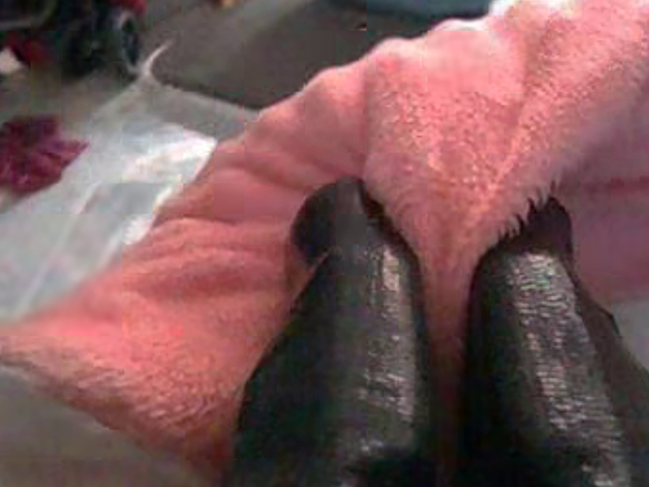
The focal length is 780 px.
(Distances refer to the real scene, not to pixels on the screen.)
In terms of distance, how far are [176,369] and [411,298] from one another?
0.030m

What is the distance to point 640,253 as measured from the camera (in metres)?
0.100

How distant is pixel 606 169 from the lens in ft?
0.314

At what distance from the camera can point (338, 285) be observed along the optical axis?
0.231 ft

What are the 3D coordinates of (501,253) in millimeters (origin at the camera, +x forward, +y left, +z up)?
(73, -17, -1)

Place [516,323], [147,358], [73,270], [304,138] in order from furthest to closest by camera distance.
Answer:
[73,270] → [304,138] → [147,358] → [516,323]

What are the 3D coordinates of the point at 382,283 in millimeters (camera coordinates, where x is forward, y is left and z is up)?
(70, -5, -4)

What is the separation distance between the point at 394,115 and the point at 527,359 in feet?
0.131

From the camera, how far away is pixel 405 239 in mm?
78

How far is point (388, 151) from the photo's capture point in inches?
3.43

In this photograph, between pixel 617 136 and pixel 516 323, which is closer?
pixel 516 323

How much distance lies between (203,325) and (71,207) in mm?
1214

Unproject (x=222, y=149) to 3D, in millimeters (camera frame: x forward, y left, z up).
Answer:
(126, 16, 15)

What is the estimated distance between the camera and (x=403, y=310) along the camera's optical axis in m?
0.068

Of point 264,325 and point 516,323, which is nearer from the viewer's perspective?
point 516,323

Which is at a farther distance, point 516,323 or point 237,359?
point 237,359

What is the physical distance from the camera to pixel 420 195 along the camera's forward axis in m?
0.079

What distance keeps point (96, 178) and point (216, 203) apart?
122.5 cm

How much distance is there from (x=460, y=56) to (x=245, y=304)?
0.044m

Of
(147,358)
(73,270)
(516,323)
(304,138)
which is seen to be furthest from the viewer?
(73,270)

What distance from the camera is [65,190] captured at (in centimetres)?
127.1

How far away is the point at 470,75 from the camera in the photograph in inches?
3.85

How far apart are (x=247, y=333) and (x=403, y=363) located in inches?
1.29
